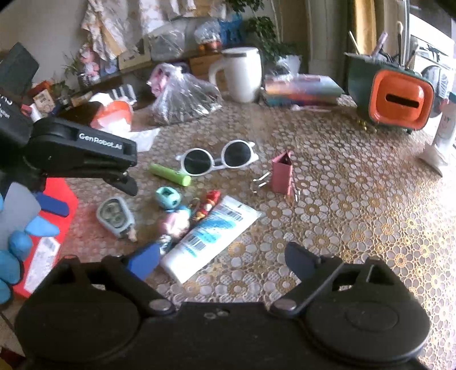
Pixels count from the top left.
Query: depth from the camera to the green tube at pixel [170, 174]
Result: Roughly 12.3 inches.
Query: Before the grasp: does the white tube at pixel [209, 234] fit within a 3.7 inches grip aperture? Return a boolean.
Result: true
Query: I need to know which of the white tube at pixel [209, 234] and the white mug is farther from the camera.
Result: The white mug is deeper.
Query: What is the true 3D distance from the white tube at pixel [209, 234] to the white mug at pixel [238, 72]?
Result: Around 15.6 inches.
